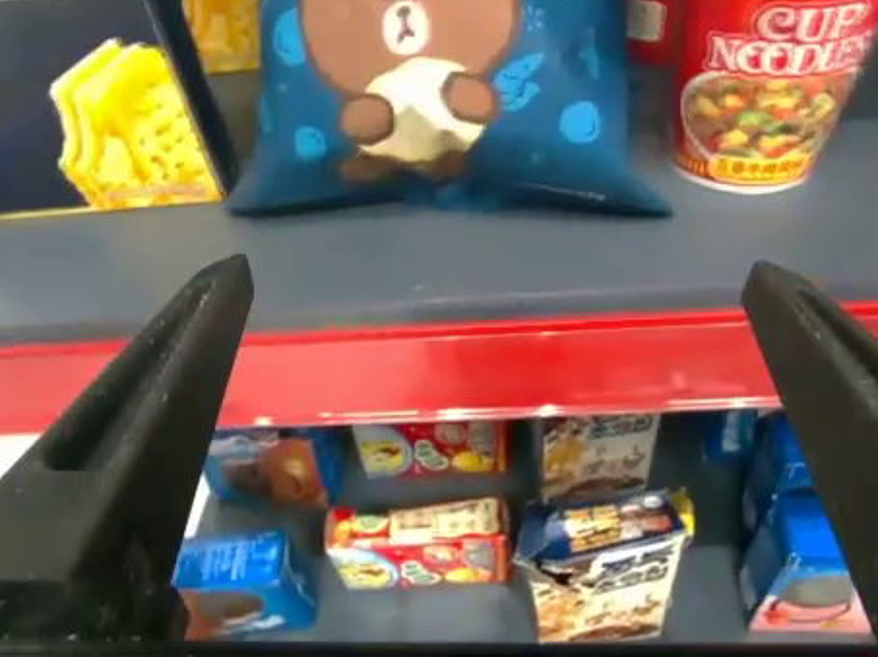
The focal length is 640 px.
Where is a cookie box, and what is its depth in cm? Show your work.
Position in the image: (437, 543)
Opposite edges: (328, 549), (506, 539)
Apparent span = sqrt((506 - 328)^2 + (549 - 539)^2) = 178 px
Physical span ≈ 13.5 cm
Distance = focal length * physical span / apparent span = 640 * 13.5 / 178 = 48.5 cm
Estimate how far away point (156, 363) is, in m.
0.10
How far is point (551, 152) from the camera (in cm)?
24.0
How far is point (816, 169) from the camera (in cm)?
28.1
